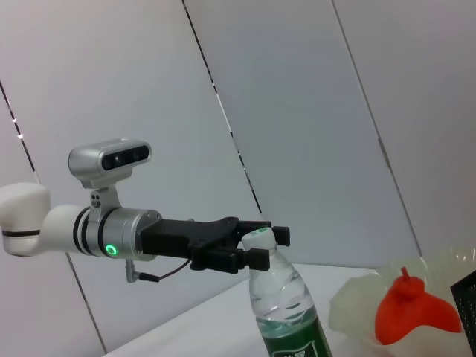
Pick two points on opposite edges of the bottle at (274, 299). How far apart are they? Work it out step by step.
Actual size ≈ 5.7 cm
Endpoints: (252, 307), (307, 288)
Size in pixels = √((307 - 252)² + (307 - 288)²) = 58 px
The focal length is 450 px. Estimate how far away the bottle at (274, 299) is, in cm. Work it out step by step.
Distance from the camera = focal length · actual size / size in pixels = 450 · 5.7 / 58 = 44.2 cm
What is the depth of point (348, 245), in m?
0.803
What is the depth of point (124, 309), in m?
0.874
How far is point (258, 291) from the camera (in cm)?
43.5
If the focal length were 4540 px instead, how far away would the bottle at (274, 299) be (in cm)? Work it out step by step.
Distance from the camera = focal length · actual size / size in pixels = 4540 · 5.7 / 58 = 446.2 cm
